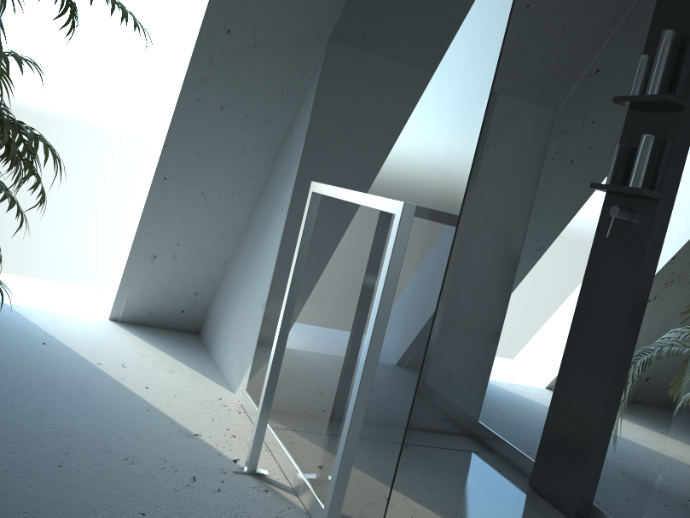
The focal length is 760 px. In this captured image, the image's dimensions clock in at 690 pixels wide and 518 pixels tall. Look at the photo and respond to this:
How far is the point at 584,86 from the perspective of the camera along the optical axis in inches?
115

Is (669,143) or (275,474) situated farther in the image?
(669,143)

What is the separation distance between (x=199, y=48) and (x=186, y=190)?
2.16 ft

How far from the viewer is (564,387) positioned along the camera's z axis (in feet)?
8.62

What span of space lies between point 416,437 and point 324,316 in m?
0.99

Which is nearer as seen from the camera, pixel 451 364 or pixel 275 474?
pixel 275 474

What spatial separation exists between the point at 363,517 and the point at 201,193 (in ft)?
5.69

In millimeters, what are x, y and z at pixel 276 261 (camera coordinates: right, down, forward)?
(-248, 9, 2741)

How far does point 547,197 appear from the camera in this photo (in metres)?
3.01

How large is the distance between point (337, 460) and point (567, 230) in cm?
159

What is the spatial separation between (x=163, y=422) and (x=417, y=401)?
1.08 m

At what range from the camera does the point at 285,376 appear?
7.93 feet

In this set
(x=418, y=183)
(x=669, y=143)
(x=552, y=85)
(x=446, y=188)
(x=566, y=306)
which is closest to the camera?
(x=446, y=188)

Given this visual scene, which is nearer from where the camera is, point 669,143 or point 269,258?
point 669,143

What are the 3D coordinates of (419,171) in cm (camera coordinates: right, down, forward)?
(18, -21, 181)

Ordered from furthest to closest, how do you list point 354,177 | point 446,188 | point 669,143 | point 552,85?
1. point 552,85
2. point 669,143
3. point 354,177
4. point 446,188

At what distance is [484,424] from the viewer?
312 centimetres

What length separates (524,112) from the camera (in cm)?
301

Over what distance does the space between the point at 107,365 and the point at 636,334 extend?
74.2 inches

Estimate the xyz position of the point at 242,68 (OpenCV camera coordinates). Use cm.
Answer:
(-37, -69, 272)

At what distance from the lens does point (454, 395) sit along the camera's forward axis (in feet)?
10.2

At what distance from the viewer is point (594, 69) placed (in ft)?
9.47

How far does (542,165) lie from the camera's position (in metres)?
3.07
